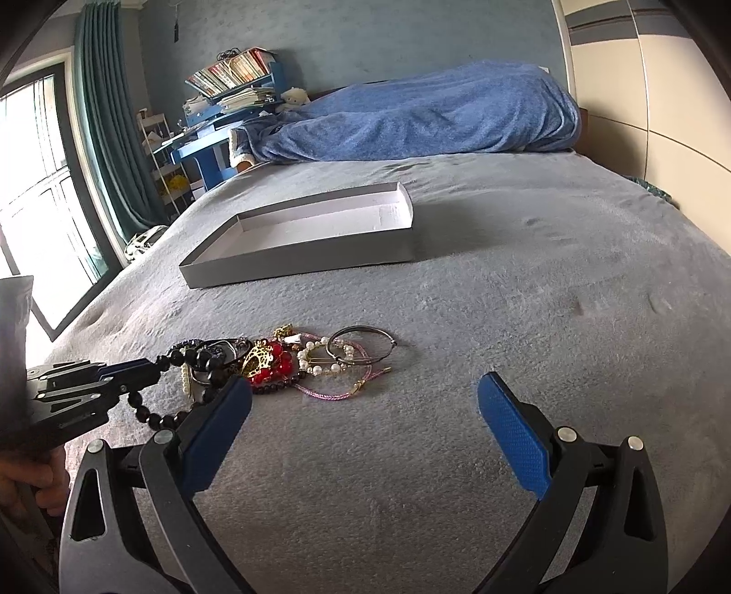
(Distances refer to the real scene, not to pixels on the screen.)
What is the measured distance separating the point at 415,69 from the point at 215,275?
174.8cm

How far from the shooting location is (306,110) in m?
1.145

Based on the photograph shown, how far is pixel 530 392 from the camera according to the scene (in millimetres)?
141

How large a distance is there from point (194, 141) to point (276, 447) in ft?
6.091

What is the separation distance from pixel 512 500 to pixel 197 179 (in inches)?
98.26

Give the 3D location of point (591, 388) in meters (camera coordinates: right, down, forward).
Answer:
(0.145, 0.056, 0.127)

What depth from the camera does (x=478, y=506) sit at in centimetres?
9.7

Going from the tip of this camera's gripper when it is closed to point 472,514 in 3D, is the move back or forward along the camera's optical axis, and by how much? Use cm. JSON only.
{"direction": "back", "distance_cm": 3.4}

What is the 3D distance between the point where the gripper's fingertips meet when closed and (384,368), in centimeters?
5.7

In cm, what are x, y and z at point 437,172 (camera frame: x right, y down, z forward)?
(16.8, -28.5, 57.2)

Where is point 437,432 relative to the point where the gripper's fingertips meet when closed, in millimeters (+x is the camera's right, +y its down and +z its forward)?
(40, 36, 8)

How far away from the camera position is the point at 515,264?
0.250m

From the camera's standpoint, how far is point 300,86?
55.66 inches

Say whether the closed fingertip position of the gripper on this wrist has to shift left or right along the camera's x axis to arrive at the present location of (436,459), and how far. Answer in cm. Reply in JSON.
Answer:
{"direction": "right", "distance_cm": 3.7}

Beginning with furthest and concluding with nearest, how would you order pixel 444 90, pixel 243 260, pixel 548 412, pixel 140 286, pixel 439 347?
pixel 444 90 > pixel 140 286 > pixel 243 260 > pixel 439 347 > pixel 548 412

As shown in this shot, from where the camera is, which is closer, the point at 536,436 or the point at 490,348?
the point at 536,436

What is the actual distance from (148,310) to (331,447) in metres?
0.340

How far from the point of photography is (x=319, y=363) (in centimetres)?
19.4

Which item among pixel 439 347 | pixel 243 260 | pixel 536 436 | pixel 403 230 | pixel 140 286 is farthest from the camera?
pixel 140 286

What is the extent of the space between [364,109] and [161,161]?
1732mm

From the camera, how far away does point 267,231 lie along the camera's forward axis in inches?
17.22

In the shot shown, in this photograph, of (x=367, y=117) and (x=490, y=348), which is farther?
(x=367, y=117)

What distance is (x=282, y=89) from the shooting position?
53.67 inches

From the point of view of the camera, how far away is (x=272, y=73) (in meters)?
1.240

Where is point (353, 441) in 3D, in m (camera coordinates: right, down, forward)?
(-0.005, 0.078, 0.142)

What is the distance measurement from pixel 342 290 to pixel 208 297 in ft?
0.565

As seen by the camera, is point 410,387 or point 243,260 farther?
point 243,260
